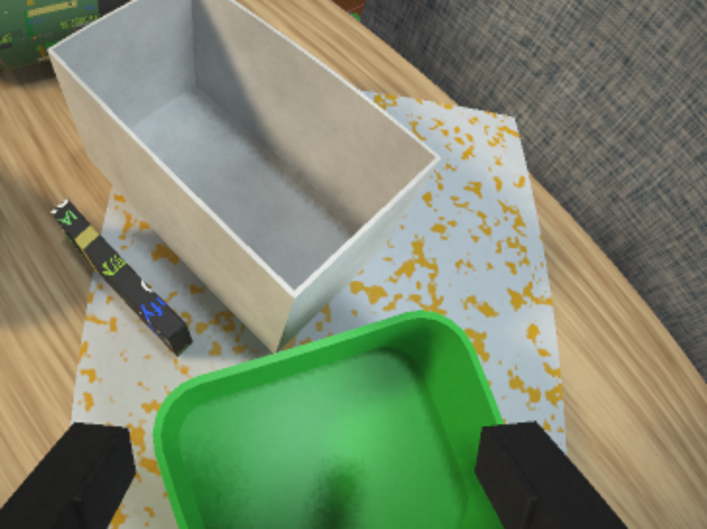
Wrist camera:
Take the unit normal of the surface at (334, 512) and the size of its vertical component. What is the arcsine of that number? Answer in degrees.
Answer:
90°
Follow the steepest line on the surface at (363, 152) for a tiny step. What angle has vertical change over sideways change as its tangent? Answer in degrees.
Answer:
90°
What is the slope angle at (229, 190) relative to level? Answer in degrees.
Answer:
0°
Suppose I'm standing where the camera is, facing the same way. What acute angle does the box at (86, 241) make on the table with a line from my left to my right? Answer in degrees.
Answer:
39°
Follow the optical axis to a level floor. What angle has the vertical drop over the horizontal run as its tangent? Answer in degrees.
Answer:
64°
